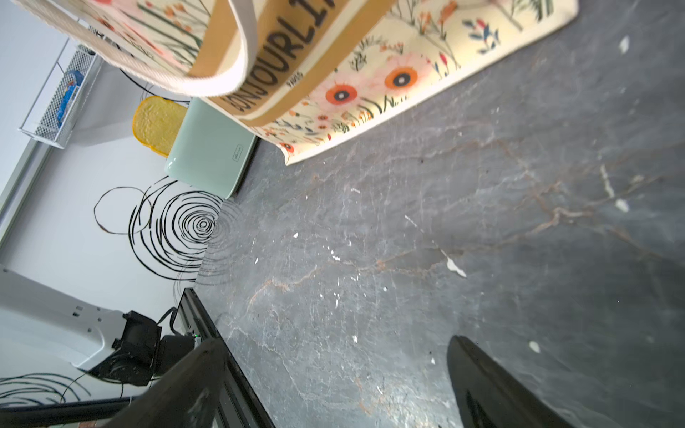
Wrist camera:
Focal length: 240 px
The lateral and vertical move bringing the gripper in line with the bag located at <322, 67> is 1 centimetre to the left and 10 centimetres up.
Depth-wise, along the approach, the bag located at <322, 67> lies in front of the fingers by 19 centimetres.
